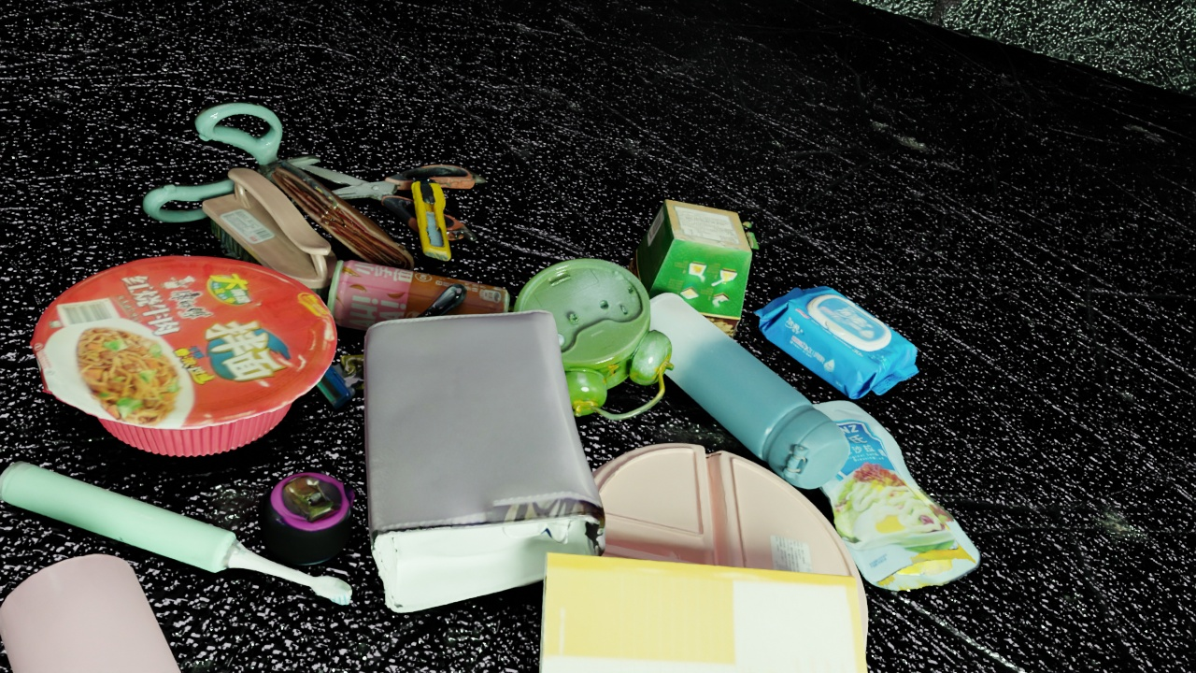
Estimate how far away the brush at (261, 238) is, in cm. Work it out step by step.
Edge pixels: (210, 198), (326, 293)
True size across the view ≈ 13.2 cm
Apparent size = √((326 − 210)² + (293 − 198)²) = 150 px
Focal length ≈ 860 px
Depth = focal length × true size / apparent size = 860 × 13.2 / 150 = 75.7 cm
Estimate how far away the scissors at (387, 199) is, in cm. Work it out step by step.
Edge pixels: (290, 158), (472, 187)
True size across the view ≈ 19.9 cm
Apparent size = √((472 − 290)² + (187 − 158)²) = 184 px
Depth = focal length × true size / apparent size = 860 × 19.9 / 184 = 93.0 cm
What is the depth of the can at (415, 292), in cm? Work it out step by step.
Edge pixels: (331, 280), (508, 310)
True size across the view ≈ 15.5 cm
Apparent size = √((508 − 331)² + (310 − 280)²) = 180 px
Depth = focal length × true size / apparent size = 860 × 15.5 / 180 = 74.1 cm
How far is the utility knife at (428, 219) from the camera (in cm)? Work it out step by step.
Edge pixels: (427, 179), (440, 260)
True size across the view ≈ 8.4 cm
Apparent size = √((440 − 427)² + (260 − 179)²) = 82 px
Depth = focal length × true size / apparent size = 860 × 8.4 / 82 = 88.1 cm
